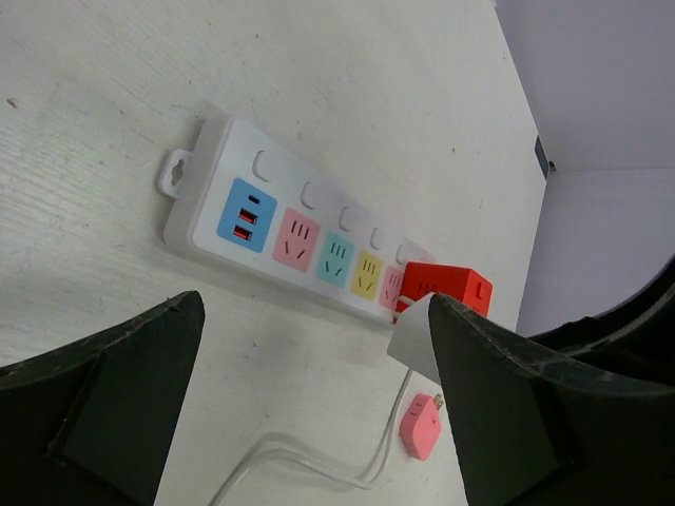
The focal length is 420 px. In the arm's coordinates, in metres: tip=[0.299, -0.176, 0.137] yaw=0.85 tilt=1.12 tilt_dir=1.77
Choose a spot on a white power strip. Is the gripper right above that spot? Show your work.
White power strip: at (254, 210)
Going straight down, the gripper lands at: (147, 275)
Offset right in the image ≈ 0.048 m
Offset up in the image ≈ 0.035 m
Image right, in the arm's axes = (cos(yaw), sin(yaw)) = (cos(0.85), sin(0.85)) = (0.660, 0.751)
Image up, in the arm's axes = (-sin(yaw), cos(yaw)) = (-0.751, 0.660)
Move = offset right × image right + offset up × image up = 0.048 × (0.660, 0.751) + 0.035 × (-0.751, 0.660) = (0.005, 0.059) m
Goal = tip + move = (0.299, -0.176) + (0.005, 0.059) = (0.304, -0.117) m
Length of the move = √(0.005² + 0.059²) = 0.059 m
Lined up (within 0.02 m)? 0.059 ≥ 0.02, so no
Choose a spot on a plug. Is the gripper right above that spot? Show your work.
Plug: at (420, 424)
Going straight down, the gripper lands at: (147, 275)
Offset right in the image ≈ 0.292 m
Offset up in the image ≈ -0.195 m
Image right, in the arm's axes = (cos(yaw), sin(yaw)) = (cos(0.85), sin(0.85)) = (0.660, 0.751)
Image up, in the arm's axes = (-sin(yaw), cos(yaw)) = (-0.751, 0.660)
Move = offset right × image right + offset up × image up = 0.292 × (0.660, 0.751) + (-0.195) × (-0.751, 0.660) = (0.339, 0.091) m
Goal = tip + move = (0.299, -0.176) + (0.339, 0.091) = (0.638, -0.085) m
Length of the move = √(0.339² + 0.091²) = 0.351 m
Lined up (within 0.02 m)? 0.351 ≥ 0.02, so no
